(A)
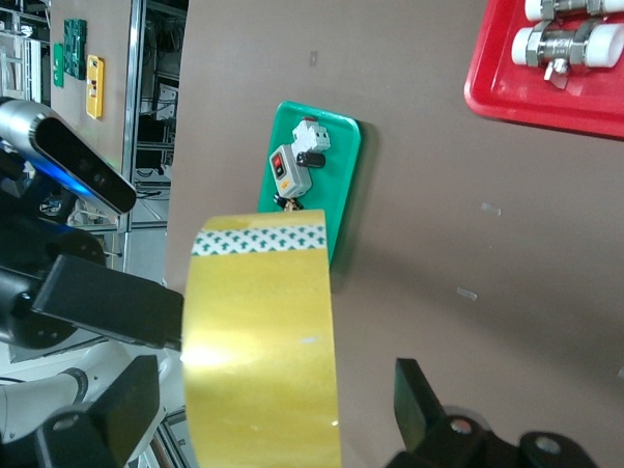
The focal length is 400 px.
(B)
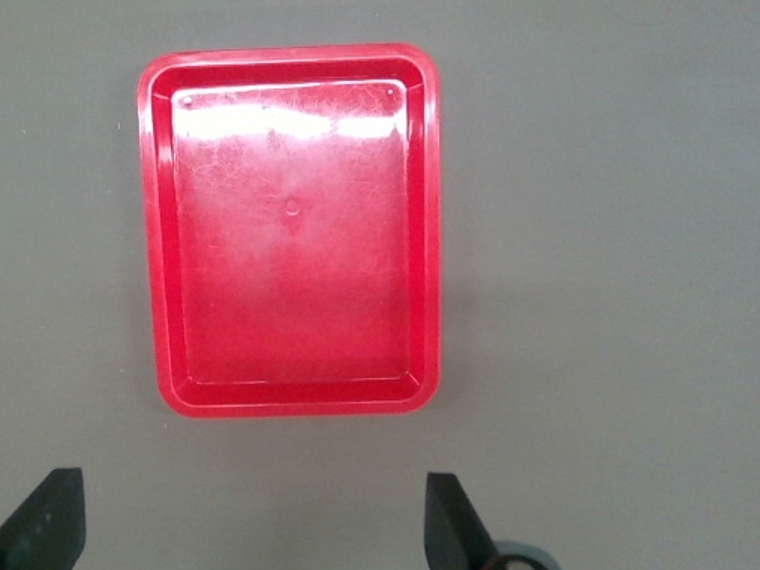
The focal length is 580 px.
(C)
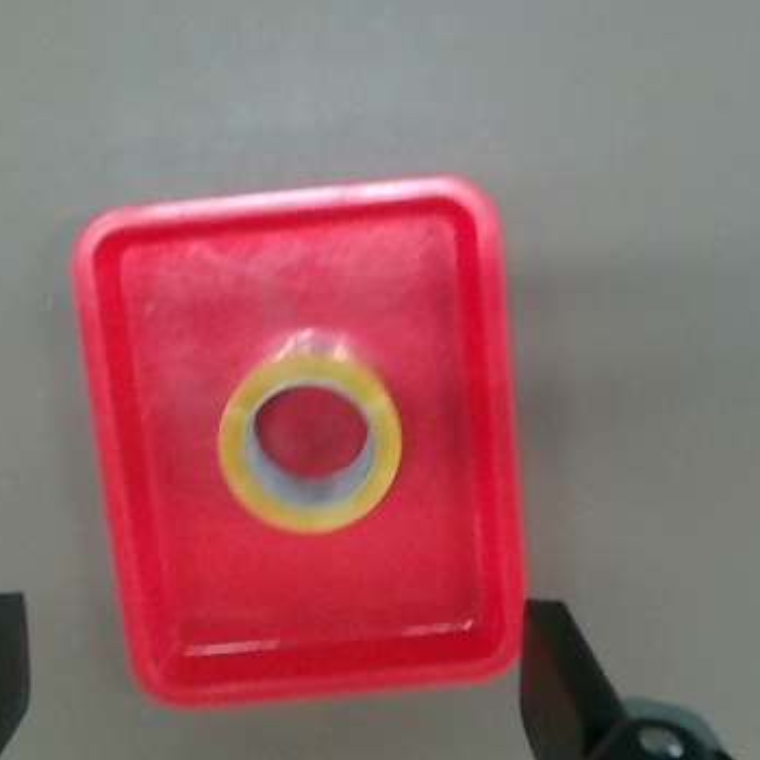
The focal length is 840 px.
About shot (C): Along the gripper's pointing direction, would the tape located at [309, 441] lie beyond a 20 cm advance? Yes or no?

yes

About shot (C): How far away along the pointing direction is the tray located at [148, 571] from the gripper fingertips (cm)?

For the fingertips to be even with the tray located at [148, 571], the arm must advance 38.2 cm.

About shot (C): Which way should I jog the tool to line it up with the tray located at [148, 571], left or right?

Compared with the jaws, the tray located at [148, 571] is off to the left.

